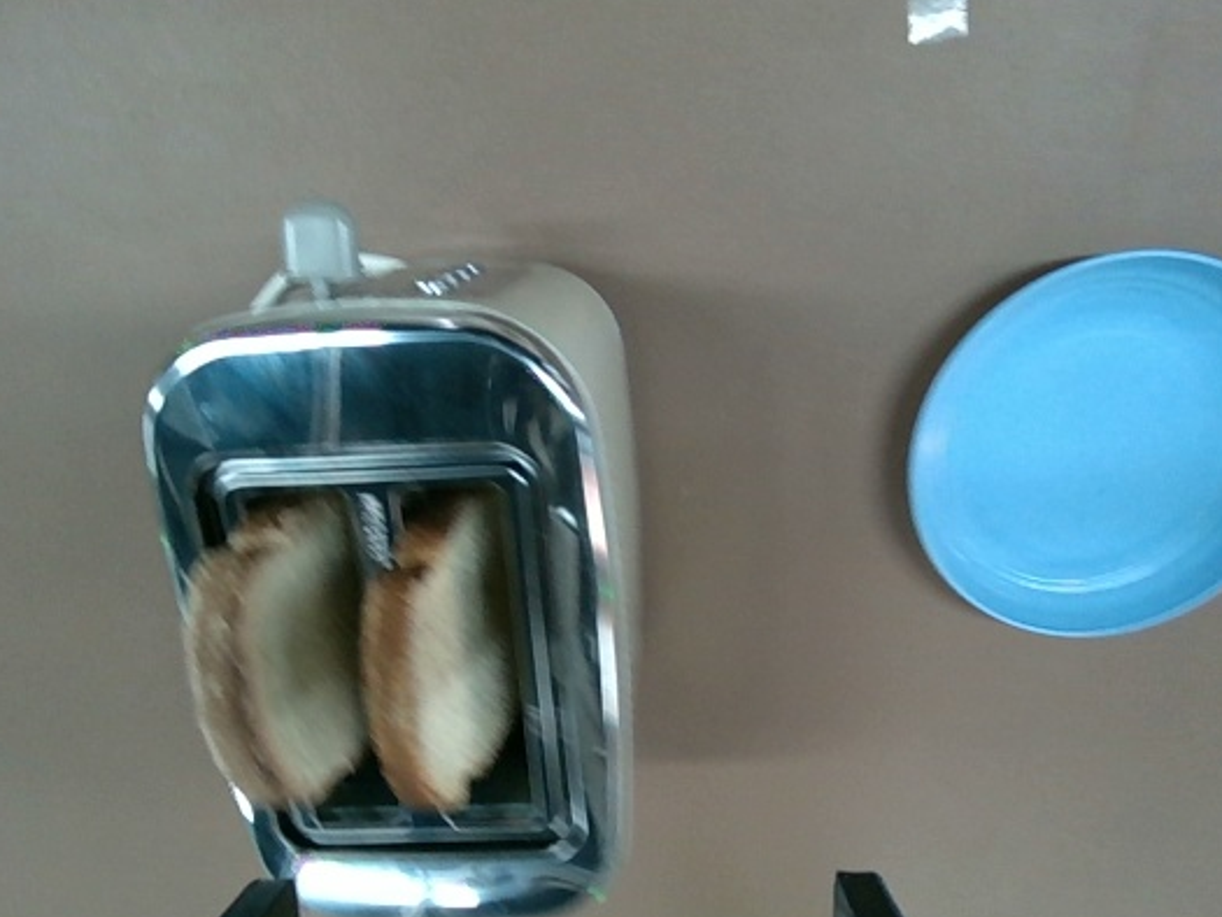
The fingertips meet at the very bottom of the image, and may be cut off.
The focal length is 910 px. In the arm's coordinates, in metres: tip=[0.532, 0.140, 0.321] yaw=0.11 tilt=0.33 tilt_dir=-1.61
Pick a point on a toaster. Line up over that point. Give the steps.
Toaster: at (594, 473)
Going straight down, the gripper lands at: (622, 523)
Gap right in the picture ≈ -0.007 m
Gap up in the picture ≈ 0.028 m
Picture right, in the arm's axes = (cos(yaw), sin(yaw)) = (cos(0.11), sin(0.11)) = (0.994, 0.110)
Picture up, in the arm's axes = (-sin(yaw), cos(yaw)) = (-0.110, 0.994)
Move = gap right × picture right + gap up × picture up = -0.007 × (0.994, 0.110) + 0.028 × (-0.110, 0.994) = (-0.010, 0.027) m
Target = tip + move = (0.532, 0.140) + (-0.010, 0.027) = (0.522, 0.167) m
Distance to move = √((-0.010)² + 0.027²) = 0.029 m
Already lined up (within 0.02 m)? 0.029 ≥ 0.02, so no
